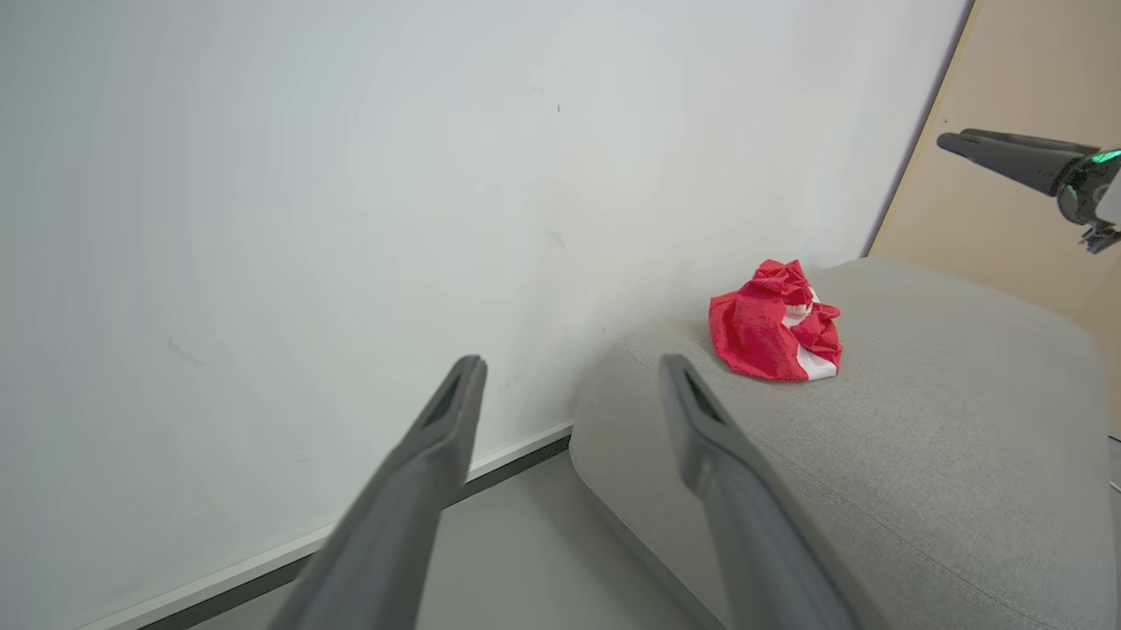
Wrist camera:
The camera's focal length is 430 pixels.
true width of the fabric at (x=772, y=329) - 15 centimetres
